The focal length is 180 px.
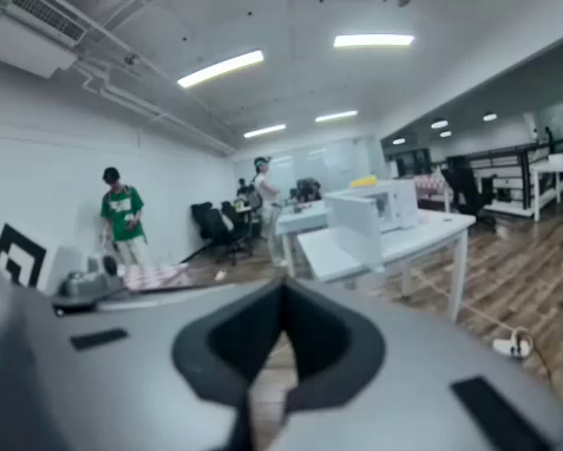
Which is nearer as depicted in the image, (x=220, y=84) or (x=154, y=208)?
(x=154, y=208)

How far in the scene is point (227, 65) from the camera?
163.8 centimetres

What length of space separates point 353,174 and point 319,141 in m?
1.576

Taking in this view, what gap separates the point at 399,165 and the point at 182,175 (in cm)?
495.6

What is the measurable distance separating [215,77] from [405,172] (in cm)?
476.2

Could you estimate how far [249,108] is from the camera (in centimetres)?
451.1

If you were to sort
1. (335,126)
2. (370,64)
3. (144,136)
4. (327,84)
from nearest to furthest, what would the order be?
(144,136) < (370,64) < (327,84) < (335,126)

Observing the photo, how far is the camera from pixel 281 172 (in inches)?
214.98

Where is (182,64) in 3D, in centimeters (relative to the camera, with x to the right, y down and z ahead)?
(-178.8, -272.9, 208.1)

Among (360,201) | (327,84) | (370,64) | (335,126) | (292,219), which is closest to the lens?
(360,201)

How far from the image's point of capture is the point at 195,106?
3.534m

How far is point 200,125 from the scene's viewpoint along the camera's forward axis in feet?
12.567

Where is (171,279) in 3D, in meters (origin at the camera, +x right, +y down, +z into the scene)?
(-0.594, 0.311, 0.891)

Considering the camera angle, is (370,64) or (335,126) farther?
(335,126)

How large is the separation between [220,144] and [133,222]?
3.499 meters

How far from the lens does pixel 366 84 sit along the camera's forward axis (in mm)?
3694

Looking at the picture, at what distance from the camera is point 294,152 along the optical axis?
5387mm

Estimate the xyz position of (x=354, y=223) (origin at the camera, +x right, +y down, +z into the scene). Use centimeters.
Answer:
(27.9, -0.1, 65.4)

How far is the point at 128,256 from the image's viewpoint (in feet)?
5.747

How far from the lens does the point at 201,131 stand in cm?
342.9

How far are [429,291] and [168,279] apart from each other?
1.924 metres

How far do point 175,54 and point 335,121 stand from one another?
4.986 m

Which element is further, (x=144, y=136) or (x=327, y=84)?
(x=327, y=84)
